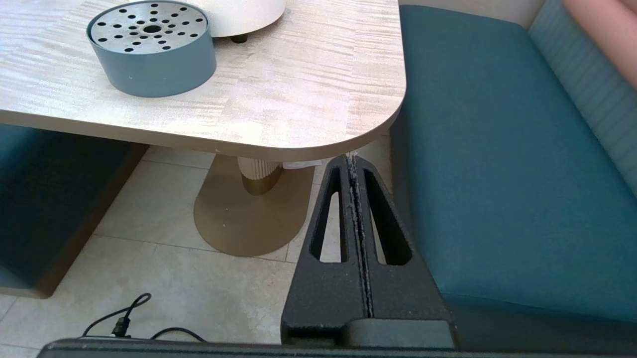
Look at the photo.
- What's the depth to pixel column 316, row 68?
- About 413 millimetres.
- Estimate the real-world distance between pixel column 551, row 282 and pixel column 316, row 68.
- About 563 millimetres.
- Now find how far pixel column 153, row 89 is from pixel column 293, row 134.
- About 153 millimetres.
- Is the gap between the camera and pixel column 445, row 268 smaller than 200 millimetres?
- No.
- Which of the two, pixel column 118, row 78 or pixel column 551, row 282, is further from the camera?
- Pixel column 551, row 282.
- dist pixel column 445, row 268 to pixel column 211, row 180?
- About 856 millimetres.
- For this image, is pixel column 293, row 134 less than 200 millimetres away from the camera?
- No.
